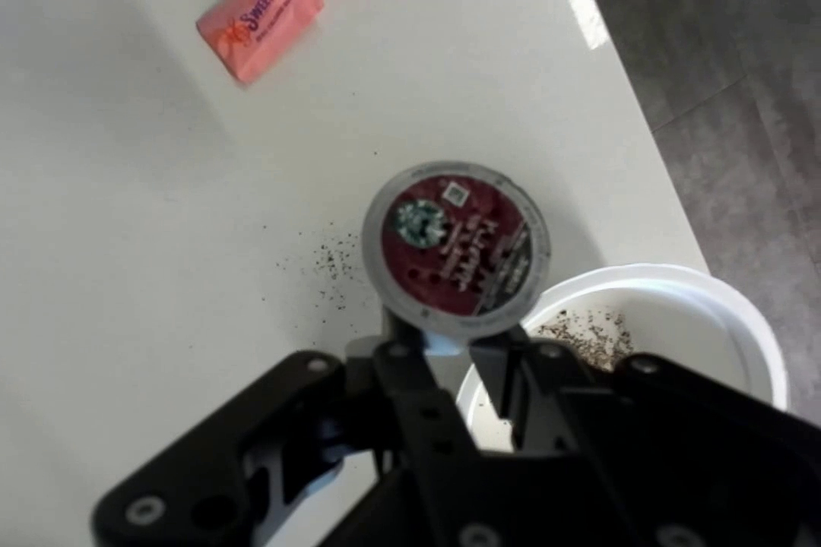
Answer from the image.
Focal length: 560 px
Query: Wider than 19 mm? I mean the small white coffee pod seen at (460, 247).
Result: yes
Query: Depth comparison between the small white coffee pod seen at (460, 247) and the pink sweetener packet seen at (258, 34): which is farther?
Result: the pink sweetener packet
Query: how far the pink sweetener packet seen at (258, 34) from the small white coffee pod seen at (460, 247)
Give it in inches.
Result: 6.0 in
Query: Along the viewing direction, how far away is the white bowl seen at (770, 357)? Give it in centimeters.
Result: 24.6 cm
